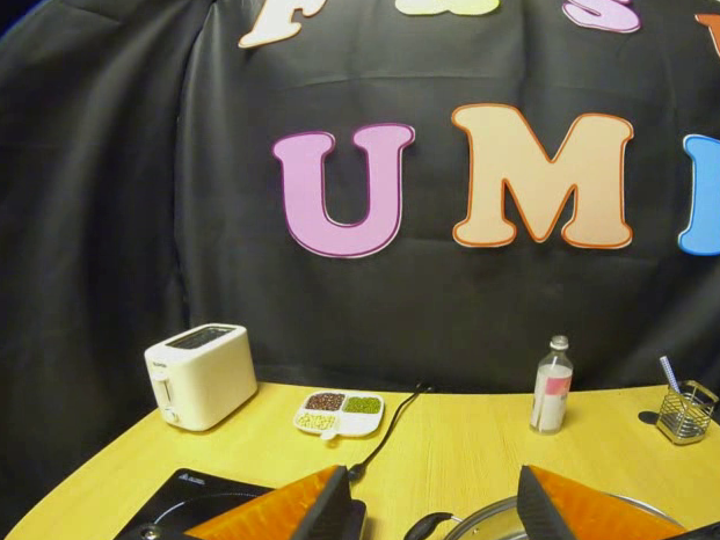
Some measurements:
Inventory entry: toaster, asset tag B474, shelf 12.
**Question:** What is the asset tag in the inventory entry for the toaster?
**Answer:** B474

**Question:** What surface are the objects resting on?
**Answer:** They are on a yellow wood-look tabletop.

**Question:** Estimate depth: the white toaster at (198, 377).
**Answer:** 22.5 in.

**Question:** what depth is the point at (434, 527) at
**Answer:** 10.2 in.

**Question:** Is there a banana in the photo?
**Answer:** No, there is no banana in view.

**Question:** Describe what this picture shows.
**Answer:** A gripper with orange-lined fingers reaches over a yellow table holding a white toaster, a black cooktop, a sectioned tray, a bottle and a small wire basket, with colorful letters on a black cloth behind.

